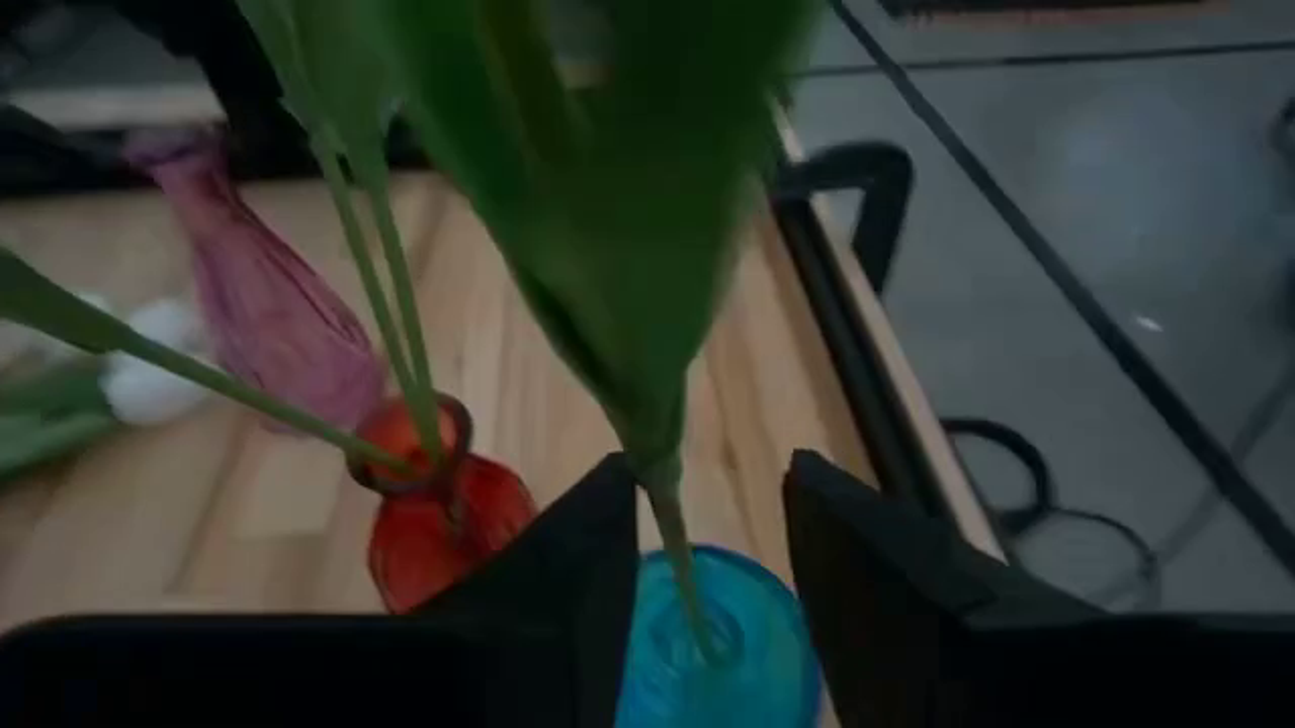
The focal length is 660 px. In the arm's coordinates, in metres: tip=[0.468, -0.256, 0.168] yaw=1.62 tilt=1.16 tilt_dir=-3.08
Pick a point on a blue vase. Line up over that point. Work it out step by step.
Blue vase: at (727, 644)
Where the gripper would land: (717, 477)
Offset right in the image ~ 0.006 m
Offset up in the image ~ 0.005 m (as if seen from straight overhead; perspective puts the point's pixel below the landing spot)
Image right, in the arm's axes = (cos(yaw), sin(yaw)) = (cos(1.62), sin(1.62)) = (-0.049, 0.999)
Image up, in the arm's axes = (-sin(yaw), cos(yaw)) = (-0.999, -0.049)
Move = offset right * image right + offset up * image up = 0.006 * (-0.049, 0.999) + 0.005 * (-0.999, -0.049) = (-0.005, 0.006) m
Target = tip + move = (0.468, -0.256) + (-0.005, 0.006) = (0.463, -0.250) m
Distance to move = sqrt((-0.005)**2 + 0.006**2) = 0.008 m
Lined up to begin with (within 0.02 m)? 0.008 < 0.02, so yes
